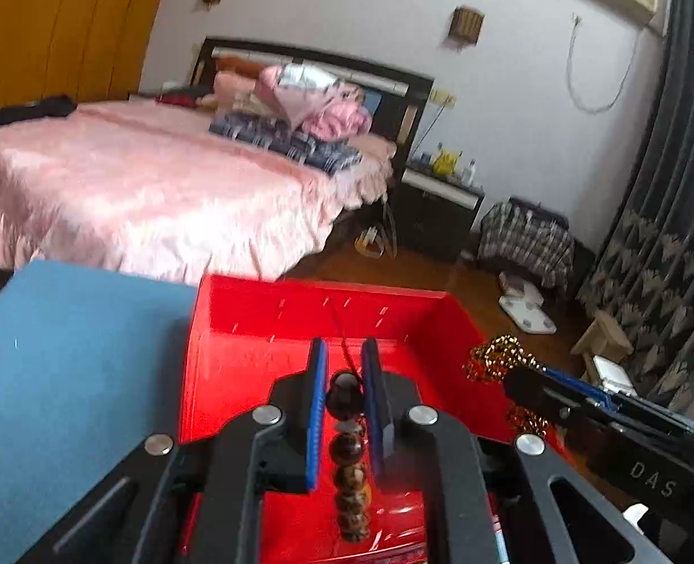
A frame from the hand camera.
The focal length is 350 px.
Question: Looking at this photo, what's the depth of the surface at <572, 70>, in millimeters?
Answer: 1611

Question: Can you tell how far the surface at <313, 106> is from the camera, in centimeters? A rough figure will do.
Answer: 113

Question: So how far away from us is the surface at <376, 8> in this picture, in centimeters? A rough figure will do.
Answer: 185

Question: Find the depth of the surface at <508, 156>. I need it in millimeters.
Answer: 2002

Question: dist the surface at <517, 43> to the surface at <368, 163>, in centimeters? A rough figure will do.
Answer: 135

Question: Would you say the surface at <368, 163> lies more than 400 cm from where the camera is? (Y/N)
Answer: N

